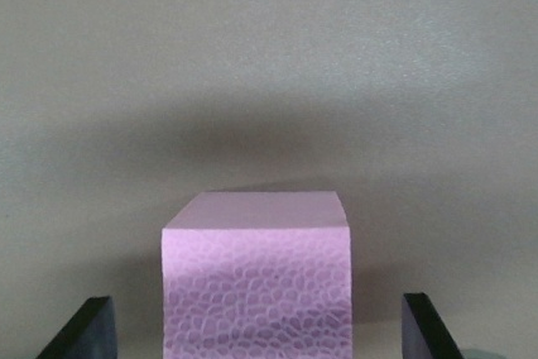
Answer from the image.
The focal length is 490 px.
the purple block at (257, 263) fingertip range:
21 mm.
